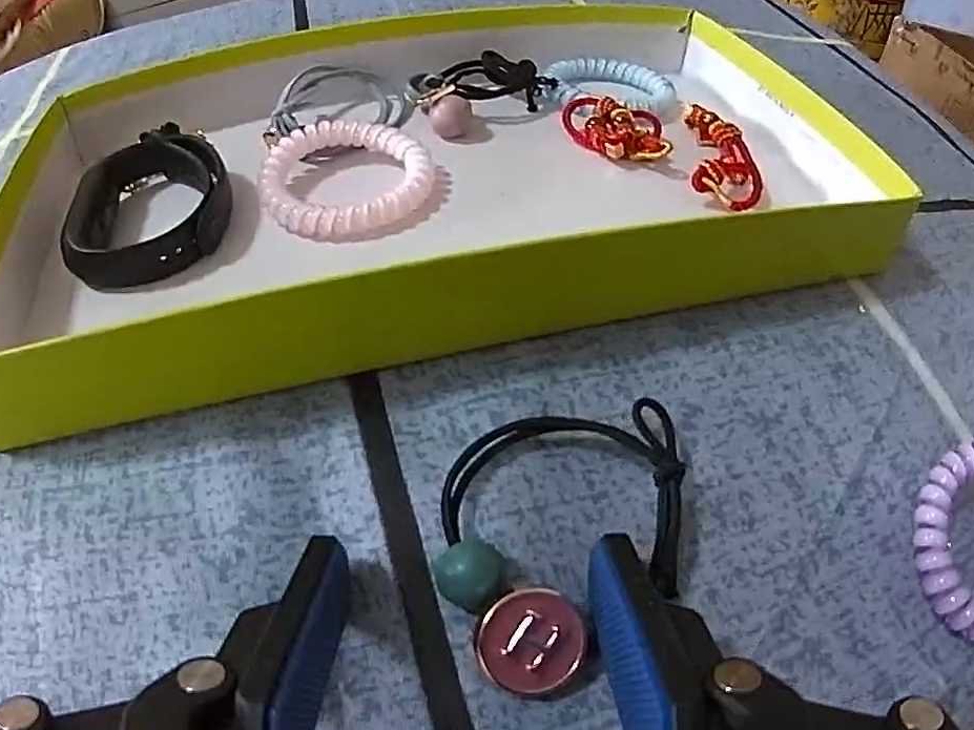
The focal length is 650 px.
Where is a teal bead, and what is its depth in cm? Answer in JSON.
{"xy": [472, 570], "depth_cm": 11.4}
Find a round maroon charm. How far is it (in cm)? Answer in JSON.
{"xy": [530, 642], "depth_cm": 10.7}
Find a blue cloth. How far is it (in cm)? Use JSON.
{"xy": [68, 570], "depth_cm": 11.9}
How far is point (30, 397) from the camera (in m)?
0.124
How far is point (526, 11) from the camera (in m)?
0.234
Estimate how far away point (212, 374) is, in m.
0.137
